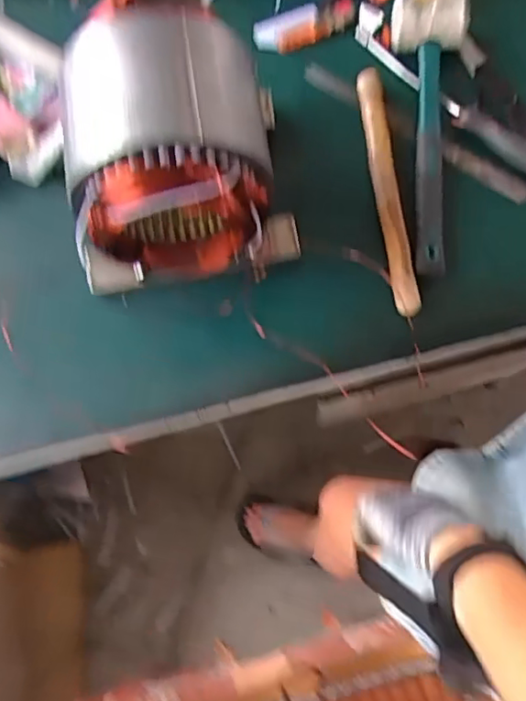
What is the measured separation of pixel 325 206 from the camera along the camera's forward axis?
1.834 ft

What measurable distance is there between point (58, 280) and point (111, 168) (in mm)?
194

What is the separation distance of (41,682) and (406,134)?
1076 mm

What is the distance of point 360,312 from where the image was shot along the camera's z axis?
0.538 metres

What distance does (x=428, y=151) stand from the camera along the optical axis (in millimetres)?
564

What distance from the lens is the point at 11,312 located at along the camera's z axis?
0.565 metres

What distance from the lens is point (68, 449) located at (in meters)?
0.532

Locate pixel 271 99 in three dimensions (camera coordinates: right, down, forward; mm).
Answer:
(8, -240, 560)

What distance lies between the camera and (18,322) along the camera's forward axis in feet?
1.850

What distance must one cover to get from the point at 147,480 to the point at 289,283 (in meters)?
0.796

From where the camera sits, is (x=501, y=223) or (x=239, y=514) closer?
(x=501, y=223)

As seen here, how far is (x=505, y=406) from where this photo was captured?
3.852ft

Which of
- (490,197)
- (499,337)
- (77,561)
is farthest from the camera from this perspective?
(77,561)

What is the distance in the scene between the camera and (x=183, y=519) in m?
1.207

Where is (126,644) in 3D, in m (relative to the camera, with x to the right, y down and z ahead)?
(-0.263, 0.565, 1.107)

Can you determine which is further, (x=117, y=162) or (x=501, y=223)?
(x=501, y=223)

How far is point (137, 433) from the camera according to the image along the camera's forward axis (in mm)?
537

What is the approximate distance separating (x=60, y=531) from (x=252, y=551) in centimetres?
39.6

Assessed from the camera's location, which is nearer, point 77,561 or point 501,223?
point 501,223

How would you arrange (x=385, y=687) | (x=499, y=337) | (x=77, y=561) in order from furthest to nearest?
(x=77, y=561), (x=385, y=687), (x=499, y=337)

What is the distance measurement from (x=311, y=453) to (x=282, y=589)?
0.908 ft

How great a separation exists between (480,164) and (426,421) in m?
0.737

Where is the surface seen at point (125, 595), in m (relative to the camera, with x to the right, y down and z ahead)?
(-0.273, 0.485, 1.144)
